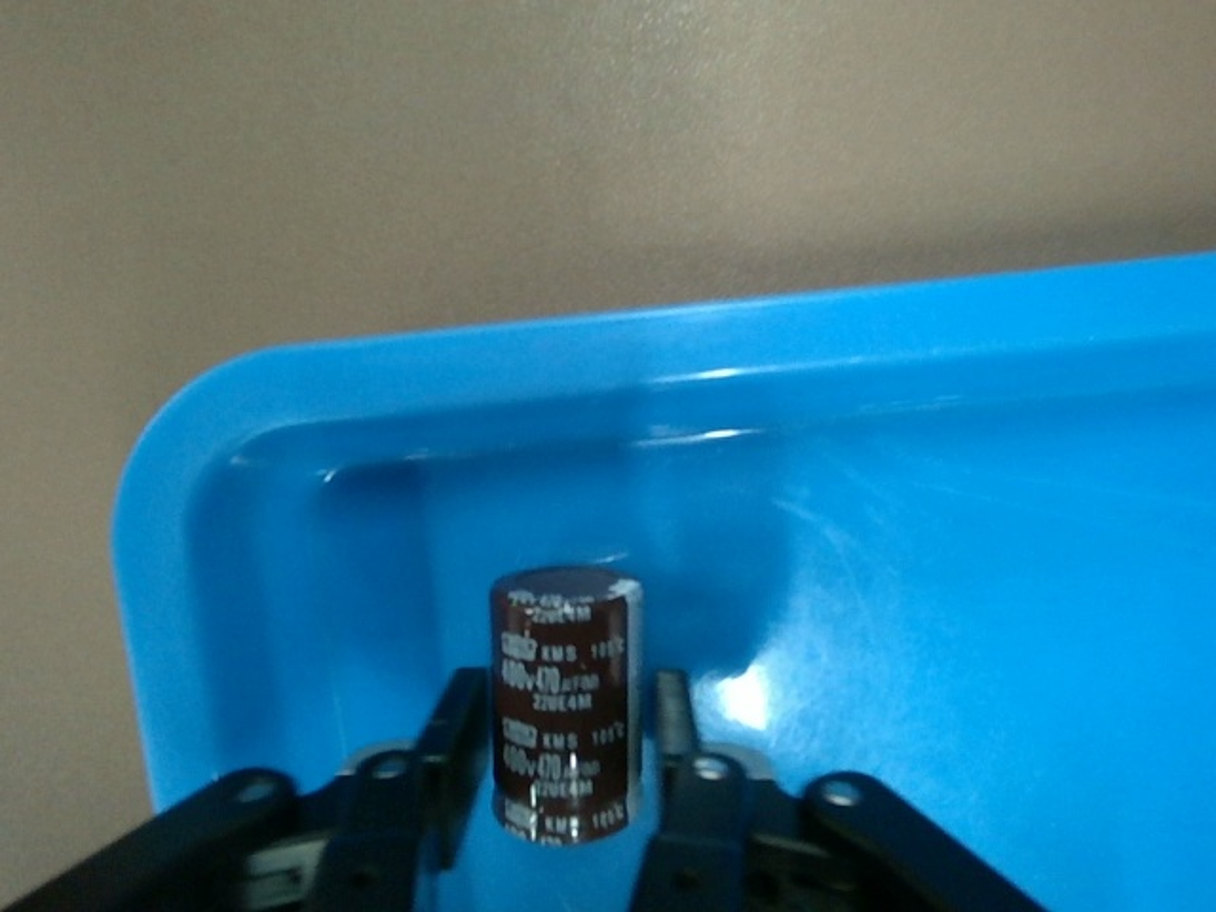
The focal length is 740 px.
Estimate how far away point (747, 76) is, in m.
0.151
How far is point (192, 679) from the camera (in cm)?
12.9
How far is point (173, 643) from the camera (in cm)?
12.9
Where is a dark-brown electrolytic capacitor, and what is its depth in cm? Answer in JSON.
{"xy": [565, 694], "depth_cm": 12.7}
